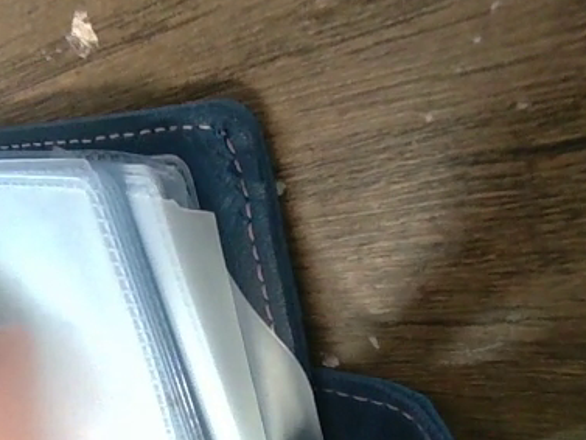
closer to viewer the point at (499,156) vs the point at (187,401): The point at (499,156).
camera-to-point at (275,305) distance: 8.1 centimeters.
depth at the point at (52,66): 9.4 centimeters.
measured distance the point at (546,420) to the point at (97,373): 6.6 centimeters.
